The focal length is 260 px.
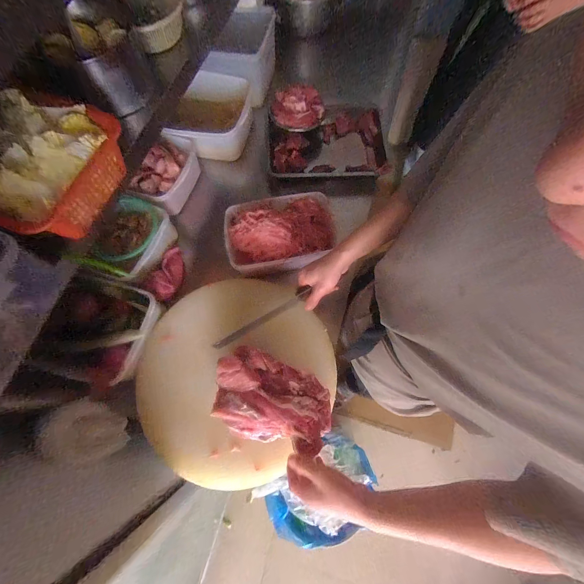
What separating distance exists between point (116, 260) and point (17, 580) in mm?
548

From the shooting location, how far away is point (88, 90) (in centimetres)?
49.2

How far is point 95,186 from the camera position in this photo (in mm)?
430

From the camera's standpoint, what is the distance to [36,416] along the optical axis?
49.2cm

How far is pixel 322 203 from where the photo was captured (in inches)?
26.21

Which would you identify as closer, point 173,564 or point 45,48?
point 45,48

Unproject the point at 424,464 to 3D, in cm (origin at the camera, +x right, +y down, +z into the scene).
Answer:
(63.6, 83.0, 127.0)

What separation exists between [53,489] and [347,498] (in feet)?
1.736

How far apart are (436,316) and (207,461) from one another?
1.624 feet

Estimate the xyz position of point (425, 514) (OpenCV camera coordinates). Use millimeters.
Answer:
(171, 286, 339)

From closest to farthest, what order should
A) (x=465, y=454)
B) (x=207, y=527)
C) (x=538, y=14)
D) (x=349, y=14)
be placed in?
1. (x=538, y=14)
2. (x=349, y=14)
3. (x=207, y=527)
4. (x=465, y=454)

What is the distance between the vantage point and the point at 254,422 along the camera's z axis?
0.472m

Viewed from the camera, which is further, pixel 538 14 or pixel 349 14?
pixel 349 14

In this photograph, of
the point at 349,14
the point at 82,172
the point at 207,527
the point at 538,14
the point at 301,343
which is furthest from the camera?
the point at 207,527

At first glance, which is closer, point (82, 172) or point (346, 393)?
point (82, 172)

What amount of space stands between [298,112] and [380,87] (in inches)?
11.99

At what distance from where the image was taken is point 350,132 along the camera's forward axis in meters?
0.830

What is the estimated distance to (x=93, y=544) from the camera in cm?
47.1

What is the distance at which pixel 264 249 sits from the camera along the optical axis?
608 mm

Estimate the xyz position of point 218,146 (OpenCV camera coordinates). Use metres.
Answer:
(-0.208, -0.413, 0.749)

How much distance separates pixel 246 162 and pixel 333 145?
0.282m

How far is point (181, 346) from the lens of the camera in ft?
1.993

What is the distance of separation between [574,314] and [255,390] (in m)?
0.441
